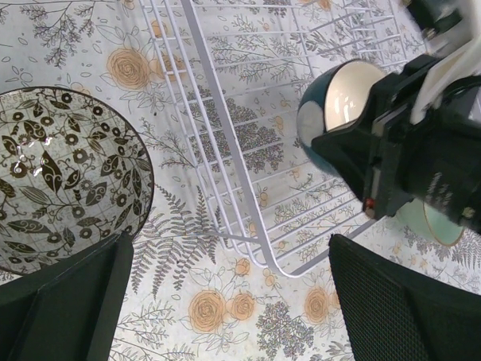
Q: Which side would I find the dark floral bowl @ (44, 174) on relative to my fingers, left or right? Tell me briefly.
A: Easy: left.
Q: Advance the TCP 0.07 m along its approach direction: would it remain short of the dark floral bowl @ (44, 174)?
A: Yes.
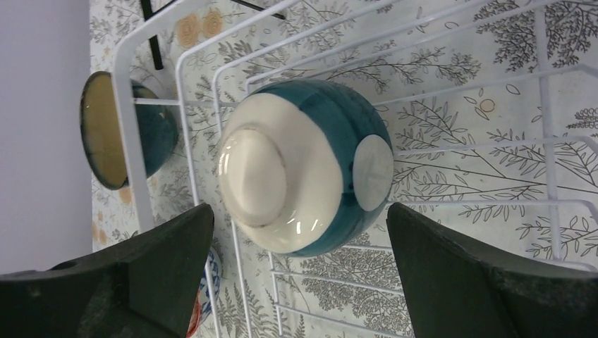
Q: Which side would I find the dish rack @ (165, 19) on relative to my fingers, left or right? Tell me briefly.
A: Easy: left.
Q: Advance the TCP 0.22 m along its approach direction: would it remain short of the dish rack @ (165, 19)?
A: No.
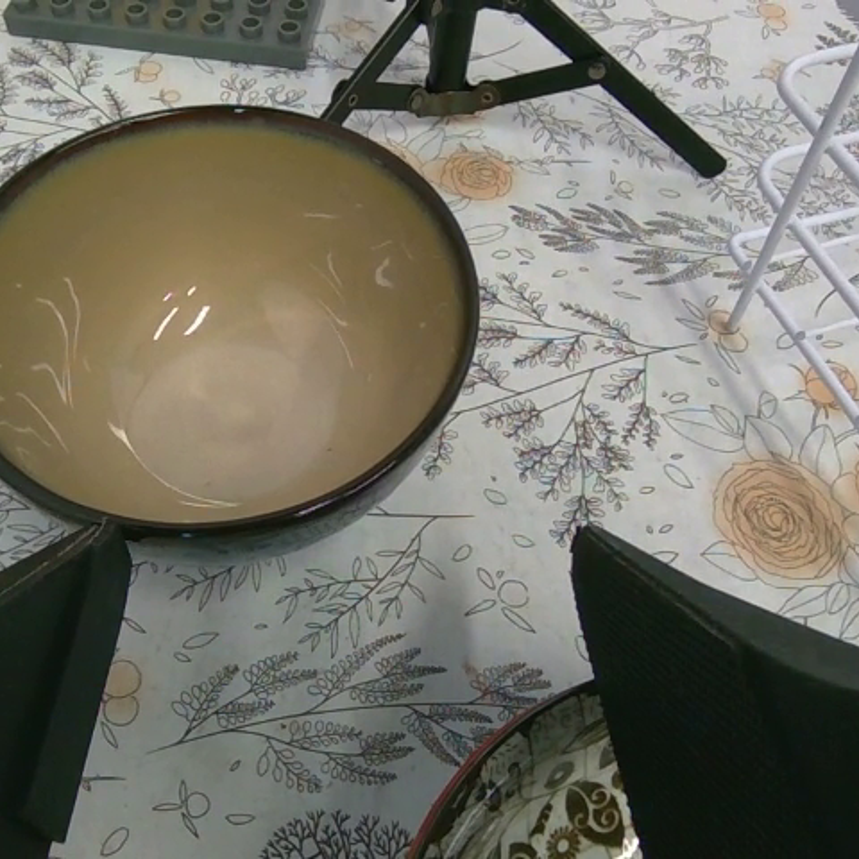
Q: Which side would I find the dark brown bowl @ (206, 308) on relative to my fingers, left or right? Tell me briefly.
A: Easy: left.
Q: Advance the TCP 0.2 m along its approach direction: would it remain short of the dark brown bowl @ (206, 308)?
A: No.
